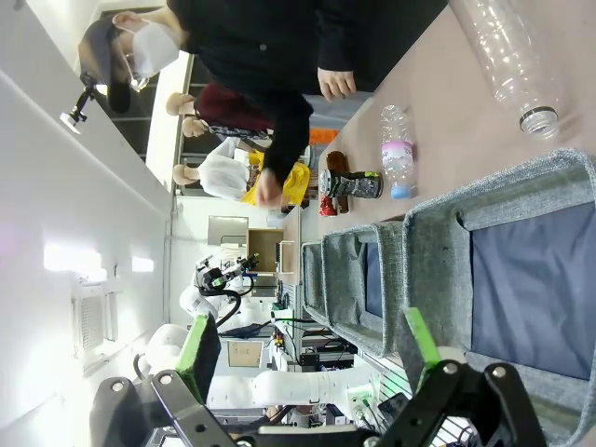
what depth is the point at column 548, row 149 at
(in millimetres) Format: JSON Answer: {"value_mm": 275}
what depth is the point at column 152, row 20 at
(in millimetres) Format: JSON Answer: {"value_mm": 581}
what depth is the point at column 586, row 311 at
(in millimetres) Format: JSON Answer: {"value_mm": 218}
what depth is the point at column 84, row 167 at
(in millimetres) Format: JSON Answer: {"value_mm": 2577}
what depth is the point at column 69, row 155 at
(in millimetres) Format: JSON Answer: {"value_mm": 2296}
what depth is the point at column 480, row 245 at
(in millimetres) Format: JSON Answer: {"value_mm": 384}
